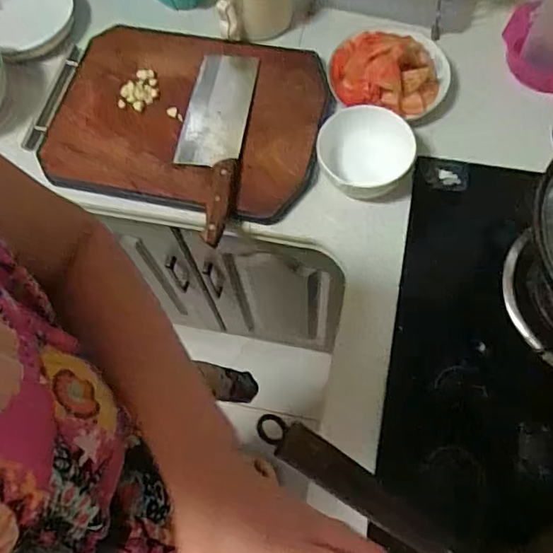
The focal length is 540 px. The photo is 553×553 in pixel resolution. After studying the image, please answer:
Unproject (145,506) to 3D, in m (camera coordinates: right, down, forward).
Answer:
(-0.108, 0.189, 0.441)

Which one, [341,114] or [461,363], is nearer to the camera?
[461,363]

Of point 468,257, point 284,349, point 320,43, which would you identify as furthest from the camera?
point 284,349

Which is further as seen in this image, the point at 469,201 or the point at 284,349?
the point at 284,349

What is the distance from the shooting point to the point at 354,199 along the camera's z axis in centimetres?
74.4

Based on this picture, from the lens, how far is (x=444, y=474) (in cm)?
60.5

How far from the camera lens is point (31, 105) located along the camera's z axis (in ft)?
2.66

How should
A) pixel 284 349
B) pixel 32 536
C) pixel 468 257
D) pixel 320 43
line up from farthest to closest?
pixel 284 349
pixel 320 43
pixel 468 257
pixel 32 536

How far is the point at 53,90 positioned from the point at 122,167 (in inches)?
8.37

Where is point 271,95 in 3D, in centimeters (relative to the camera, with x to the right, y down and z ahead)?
(-0.7, -27.1, 80.3)

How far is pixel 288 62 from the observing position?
827 millimetres

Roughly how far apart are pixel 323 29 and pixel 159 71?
263 mm

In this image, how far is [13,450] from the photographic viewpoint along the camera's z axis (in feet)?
0.85

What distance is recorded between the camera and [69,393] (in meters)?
0.29

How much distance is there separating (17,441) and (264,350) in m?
1.24

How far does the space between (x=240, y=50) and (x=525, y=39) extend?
0.41 meters

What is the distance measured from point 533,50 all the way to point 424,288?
382 millimetres

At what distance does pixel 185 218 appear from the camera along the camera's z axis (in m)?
0.76

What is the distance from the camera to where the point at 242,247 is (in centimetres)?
86.8

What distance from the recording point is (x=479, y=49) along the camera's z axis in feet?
2.89

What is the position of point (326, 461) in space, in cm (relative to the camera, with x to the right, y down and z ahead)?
(4.0, 14.9, 43.3)

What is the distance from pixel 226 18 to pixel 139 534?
71.0 centimetres

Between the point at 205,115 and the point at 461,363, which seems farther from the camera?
the point at 205,115
